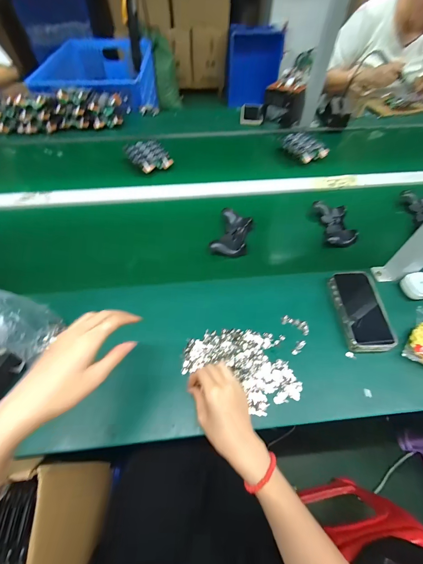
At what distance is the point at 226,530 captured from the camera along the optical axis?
0.381 metres

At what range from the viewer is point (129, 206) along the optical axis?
0.818 meters

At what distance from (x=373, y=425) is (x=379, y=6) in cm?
172.9

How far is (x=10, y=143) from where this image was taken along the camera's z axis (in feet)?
3.319

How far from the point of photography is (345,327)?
0.491 metres

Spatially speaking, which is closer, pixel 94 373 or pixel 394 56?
pixel 94 373

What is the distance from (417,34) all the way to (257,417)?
5.163 ft

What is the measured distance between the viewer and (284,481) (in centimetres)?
35.6

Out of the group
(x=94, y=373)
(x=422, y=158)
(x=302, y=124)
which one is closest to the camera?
(x=94, y=373)

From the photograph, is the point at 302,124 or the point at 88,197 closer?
the point at 88,197

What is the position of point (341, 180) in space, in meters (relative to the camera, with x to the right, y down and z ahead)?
(0.397, -0.312, 0.777)

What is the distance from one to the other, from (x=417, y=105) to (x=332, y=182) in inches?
28.14

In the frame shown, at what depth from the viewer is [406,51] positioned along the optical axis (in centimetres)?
112.2

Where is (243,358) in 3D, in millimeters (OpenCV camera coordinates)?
(59, 140, 465)

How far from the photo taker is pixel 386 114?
1.047 meters

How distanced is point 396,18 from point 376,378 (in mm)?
1451

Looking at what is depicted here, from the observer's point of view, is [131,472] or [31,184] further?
[31,184]

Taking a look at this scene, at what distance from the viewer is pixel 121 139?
1.013 m

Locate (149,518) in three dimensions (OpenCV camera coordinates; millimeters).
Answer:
(-101, 384, 412)

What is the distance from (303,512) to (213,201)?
831mm

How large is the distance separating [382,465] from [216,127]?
5.052 ft

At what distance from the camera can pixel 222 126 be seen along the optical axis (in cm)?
100.7

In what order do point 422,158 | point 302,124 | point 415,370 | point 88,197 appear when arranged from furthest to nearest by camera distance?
point 422,158 > point 302,124 > point 88,197 > point 415,370
